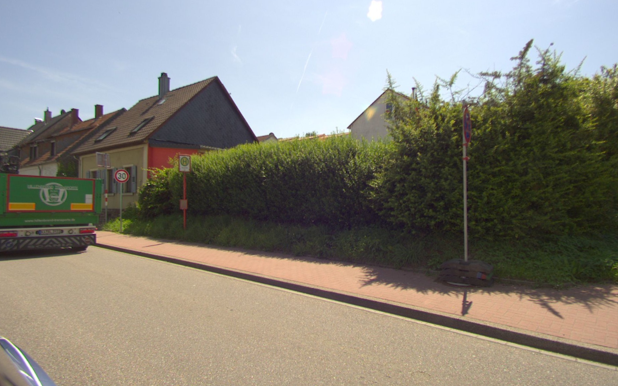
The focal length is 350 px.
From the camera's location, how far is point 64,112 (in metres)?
42.4

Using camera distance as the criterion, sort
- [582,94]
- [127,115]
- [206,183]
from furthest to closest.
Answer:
[127,115]
[206,183]
[582,94]

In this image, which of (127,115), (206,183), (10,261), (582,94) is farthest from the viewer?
(127,115)

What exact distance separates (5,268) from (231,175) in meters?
6.20

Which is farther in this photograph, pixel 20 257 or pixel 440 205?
pixel 20 257

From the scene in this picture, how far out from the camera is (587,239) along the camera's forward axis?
6.84 meters

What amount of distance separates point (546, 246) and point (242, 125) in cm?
2148

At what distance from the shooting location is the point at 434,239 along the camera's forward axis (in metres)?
7.20

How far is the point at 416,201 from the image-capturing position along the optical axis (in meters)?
7.21

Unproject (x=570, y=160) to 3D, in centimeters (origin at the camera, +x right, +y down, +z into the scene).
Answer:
(506, -61, 683)

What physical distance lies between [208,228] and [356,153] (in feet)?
18.5

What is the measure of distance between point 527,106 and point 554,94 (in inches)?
17.9

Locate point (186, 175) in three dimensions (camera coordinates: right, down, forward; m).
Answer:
(-4.70, -0.64, 13.43)

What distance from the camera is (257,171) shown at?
35.6 feet

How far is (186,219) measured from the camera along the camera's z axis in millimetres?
12855

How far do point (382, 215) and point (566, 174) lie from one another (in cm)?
353

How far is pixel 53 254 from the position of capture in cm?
1038

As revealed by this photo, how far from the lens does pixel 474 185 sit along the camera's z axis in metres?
6.82

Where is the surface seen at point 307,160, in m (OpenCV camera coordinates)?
(-0.06, -0.86, 9.64)

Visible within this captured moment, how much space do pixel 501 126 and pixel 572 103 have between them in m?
1.72

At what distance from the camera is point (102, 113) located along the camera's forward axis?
32976 millimetres

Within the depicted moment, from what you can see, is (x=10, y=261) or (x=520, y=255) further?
(x=10, y=261)

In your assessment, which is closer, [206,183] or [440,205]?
[440,205]
